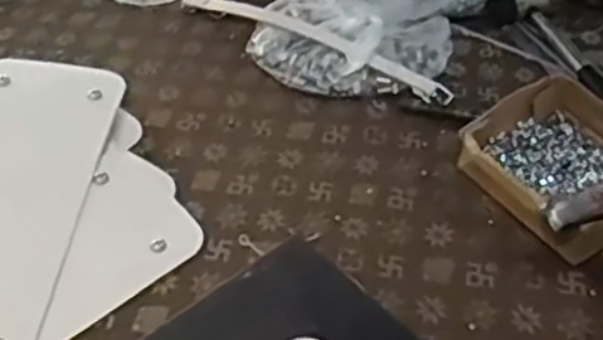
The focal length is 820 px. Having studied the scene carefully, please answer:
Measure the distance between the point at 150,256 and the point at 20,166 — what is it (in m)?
0.131

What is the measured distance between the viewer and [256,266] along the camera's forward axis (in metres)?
0.606

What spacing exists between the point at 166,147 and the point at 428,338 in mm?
285

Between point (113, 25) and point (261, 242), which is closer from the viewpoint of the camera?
point (261, 242)

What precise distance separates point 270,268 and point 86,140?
19.9 cm

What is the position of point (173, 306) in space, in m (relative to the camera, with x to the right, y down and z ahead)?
(-0.091, 0.097, 0.603)

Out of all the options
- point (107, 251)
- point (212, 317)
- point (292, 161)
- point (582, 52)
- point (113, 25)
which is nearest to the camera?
point (212, 317)

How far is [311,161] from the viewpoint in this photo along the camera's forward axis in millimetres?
686

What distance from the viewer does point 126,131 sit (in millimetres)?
715

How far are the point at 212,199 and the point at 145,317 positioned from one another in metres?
0.114

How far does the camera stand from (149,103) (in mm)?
753

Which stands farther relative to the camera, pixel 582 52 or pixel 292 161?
pixel 582 52

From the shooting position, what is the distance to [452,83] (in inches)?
28.83

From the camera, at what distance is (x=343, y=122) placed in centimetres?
71.5

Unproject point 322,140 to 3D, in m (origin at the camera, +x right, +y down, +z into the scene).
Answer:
(0.019, -0.026, 0.702)

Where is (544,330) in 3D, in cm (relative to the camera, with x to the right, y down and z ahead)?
(16.7, 11.0, 55.8)

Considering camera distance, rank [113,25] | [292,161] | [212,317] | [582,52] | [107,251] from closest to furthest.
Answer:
[212,317], [107,251], [292,161], [582,52], [113,25]

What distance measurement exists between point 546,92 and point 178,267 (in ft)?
1.108

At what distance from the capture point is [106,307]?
1.968 ft

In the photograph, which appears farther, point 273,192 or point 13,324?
point 273,192

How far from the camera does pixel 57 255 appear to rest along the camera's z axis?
2.029 feet

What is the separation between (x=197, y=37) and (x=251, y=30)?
0.055 metres

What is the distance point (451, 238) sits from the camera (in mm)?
616
